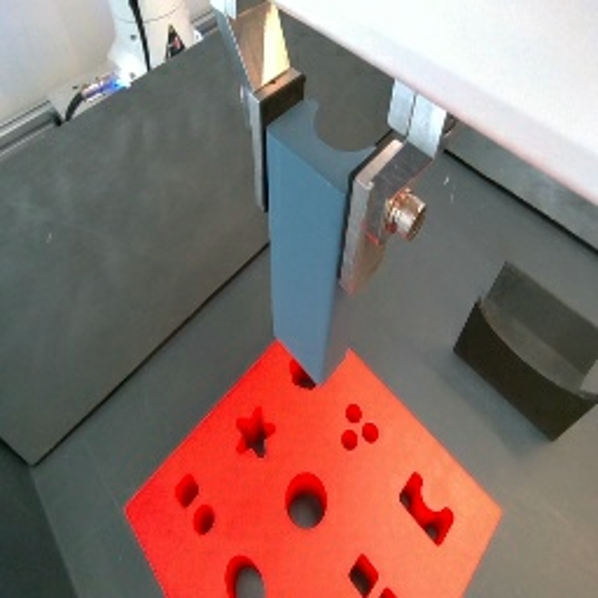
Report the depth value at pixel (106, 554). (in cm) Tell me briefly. From the viewpoint of this photo, pixel (106, 554) is 34.1 centimeters away.
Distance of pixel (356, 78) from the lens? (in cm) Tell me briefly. The camera is separated from pixel (356, 78) by 54.9 centimeters.
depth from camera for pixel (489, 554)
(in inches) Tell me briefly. From where the picture was taken, pixel (489, 554) is about 13.0 inches away.
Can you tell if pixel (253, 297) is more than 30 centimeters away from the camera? Yes.
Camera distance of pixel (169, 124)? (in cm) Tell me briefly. Pixel (169, 124) sits 42.9 centimeters from the camera.
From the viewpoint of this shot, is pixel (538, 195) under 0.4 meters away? No.
